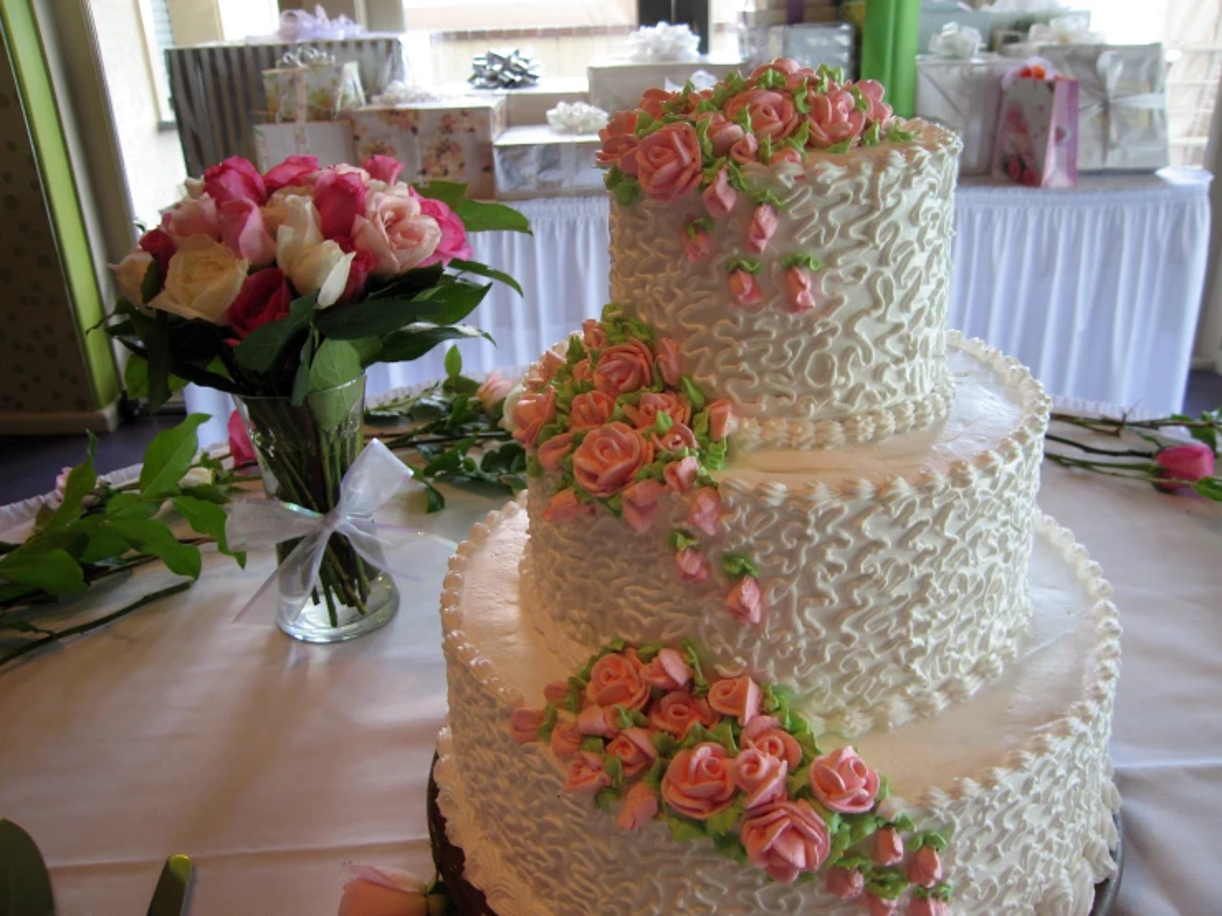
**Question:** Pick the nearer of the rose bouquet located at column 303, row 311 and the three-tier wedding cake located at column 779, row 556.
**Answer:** The three-tier wedding cake.

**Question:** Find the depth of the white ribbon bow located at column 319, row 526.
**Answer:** 104.2 centimetres.

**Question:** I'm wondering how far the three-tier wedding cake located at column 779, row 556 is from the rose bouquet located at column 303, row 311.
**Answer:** 33.0 centimetres.

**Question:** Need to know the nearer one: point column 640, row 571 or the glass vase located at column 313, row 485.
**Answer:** Point column 640, row 571.

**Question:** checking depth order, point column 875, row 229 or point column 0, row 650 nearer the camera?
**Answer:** Point column 875, row 229.

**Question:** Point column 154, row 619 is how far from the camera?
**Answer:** 111.5 centimetres.

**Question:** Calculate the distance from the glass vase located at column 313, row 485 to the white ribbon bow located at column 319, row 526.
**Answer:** 2.9 centimetres.

